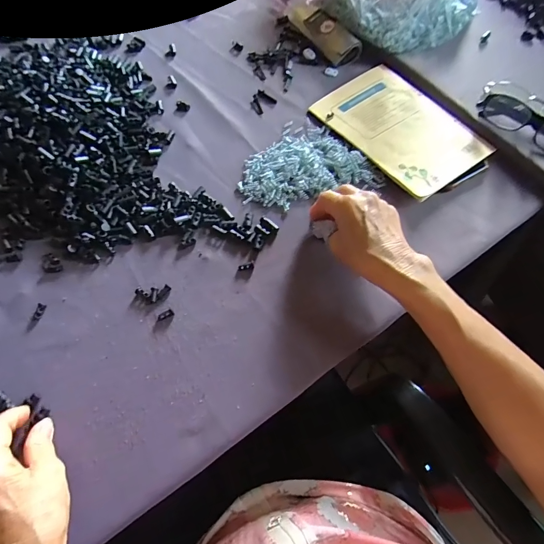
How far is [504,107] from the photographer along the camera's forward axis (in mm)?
486

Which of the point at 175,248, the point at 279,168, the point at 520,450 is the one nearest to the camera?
the point at 520,450

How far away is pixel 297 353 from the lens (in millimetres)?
344

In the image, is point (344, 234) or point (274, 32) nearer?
point (344, 234)

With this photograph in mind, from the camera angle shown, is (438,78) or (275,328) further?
(438,78)

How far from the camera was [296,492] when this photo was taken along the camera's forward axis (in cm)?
34.8

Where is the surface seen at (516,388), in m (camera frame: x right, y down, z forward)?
(0.194, 0.093, 0.283)

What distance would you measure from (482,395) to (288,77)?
48.6 centimetres

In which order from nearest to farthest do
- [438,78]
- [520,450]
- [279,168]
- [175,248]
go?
[520,450], [175,248], [279,168], [438,78]

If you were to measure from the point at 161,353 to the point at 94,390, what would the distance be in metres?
0.066

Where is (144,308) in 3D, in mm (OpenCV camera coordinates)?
(-131, 38, 356)

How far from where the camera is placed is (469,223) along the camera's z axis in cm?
43.6

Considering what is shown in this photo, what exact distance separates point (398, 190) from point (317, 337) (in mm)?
214

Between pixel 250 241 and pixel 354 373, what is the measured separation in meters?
0.585

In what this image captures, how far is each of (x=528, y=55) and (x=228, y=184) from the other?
0.535 meters

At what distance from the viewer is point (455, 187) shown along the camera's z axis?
45.3 cm

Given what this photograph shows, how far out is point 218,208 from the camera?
0.416 metres

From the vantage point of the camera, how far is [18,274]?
0.370 metres

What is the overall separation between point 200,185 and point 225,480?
382mm

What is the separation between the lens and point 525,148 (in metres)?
0.474

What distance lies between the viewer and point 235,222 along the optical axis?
0.408 metres

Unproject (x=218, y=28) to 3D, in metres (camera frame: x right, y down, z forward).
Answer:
(-0.090, -0.401, 0.600)

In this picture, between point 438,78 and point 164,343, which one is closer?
point 164,343
